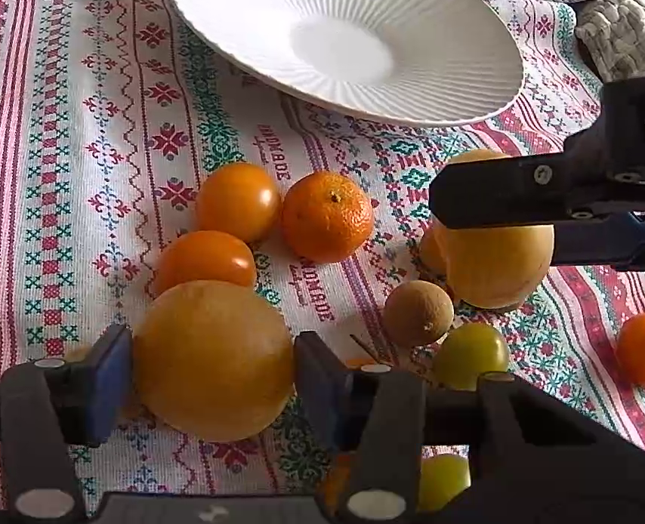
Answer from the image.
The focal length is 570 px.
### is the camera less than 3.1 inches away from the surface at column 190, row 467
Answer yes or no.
no

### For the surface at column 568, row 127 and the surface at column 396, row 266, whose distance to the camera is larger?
The surface at column 568, row 127 lies farther out.

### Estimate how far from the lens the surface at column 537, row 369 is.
9.1 inches from the camera.

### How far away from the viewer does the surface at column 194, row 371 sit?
That's 5.4 inches.

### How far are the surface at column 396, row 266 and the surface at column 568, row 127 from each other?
Somewhere around 7.5 inches.

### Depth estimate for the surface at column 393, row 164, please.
I'd say 10.7 inches.

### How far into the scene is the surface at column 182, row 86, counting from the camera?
10.5 inches, roughly.

